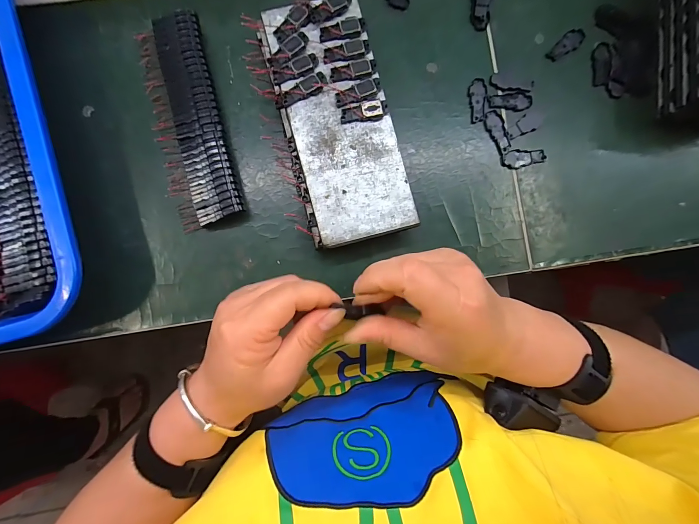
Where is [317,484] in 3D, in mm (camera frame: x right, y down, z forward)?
(-19, 134, 191)

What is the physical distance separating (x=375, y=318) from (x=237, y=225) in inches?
5.83

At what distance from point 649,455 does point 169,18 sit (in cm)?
49.9

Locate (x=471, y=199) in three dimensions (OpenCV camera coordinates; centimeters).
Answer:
(10.8, -5.6, 28.2)

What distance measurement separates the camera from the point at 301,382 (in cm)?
30.9

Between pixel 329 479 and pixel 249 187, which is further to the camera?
pixel 249 187

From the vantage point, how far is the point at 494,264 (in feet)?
0.923

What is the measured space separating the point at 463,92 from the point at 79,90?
0.338 metres

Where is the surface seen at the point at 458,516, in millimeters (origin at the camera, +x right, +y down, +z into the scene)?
(61, 142, 177)

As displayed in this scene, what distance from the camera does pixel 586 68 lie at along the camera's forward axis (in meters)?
0.295

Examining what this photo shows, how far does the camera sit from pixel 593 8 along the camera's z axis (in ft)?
0.982

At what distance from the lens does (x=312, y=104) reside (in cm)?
25.3

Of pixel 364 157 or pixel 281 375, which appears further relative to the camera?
pixel 364 157

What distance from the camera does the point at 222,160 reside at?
0.853ft

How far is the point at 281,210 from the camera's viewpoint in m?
0.275

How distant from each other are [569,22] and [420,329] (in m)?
0.329

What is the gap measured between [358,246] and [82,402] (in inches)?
50.00

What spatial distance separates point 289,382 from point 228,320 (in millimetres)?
56

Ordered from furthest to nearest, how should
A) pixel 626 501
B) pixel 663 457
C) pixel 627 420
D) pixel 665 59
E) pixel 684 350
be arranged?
1. pixel 684 350
2. pixel 665 59
3. pixel 627 420
4. pixel 663 457
5. pixel 626 501

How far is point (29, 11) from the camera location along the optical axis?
0.899 feet

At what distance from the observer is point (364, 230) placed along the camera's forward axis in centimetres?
25.0

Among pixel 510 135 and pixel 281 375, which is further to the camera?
pixel 510 135

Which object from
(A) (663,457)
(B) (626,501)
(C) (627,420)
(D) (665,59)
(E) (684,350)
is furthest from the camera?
(E) (684,350)
